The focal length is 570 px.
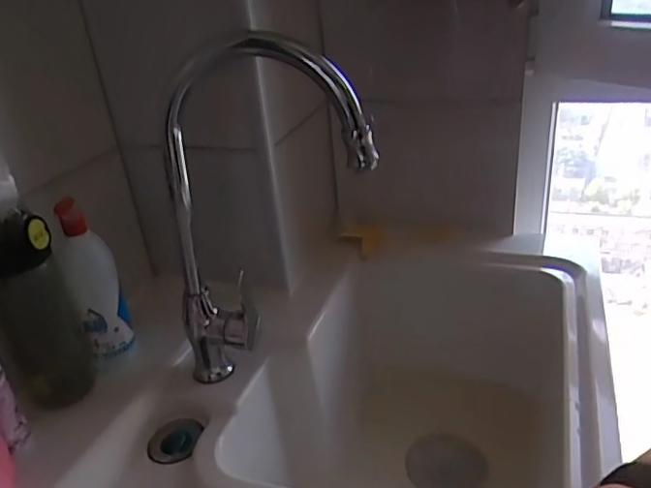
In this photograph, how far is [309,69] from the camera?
0.502 metres

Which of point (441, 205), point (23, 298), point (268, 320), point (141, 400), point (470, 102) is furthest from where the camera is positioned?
point (441, 205)

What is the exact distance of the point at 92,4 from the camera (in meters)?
0.685

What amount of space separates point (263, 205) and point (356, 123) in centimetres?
29.6

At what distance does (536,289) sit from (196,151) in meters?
0.542

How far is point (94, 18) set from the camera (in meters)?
0.695

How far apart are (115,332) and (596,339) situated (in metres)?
0.705

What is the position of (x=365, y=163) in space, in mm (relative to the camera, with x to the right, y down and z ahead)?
(37, -75, 525)

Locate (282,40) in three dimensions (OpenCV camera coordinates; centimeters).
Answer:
(-3.8, -17.9, 49.8)

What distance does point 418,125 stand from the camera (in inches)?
48.88

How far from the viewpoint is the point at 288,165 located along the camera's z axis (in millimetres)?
804

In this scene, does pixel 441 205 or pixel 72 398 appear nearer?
pixel 72 398

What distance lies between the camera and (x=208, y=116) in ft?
2.323

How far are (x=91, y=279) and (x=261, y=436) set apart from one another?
294 mm

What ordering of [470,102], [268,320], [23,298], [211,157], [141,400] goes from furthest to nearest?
[470,102] → [268,320] → [211,157] → [141,400] → [23,298]

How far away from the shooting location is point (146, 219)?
0.830 metres

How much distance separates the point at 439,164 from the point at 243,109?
0.790 m

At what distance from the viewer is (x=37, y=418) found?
0.625m

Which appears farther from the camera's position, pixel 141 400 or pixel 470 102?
pixel 470 102

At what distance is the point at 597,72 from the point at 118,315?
2.395 feet

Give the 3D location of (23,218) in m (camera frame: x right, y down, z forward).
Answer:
(-0.296, -0.025, 0.556)

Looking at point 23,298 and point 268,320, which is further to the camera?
point 268,320

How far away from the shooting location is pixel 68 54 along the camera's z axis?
71.6cm
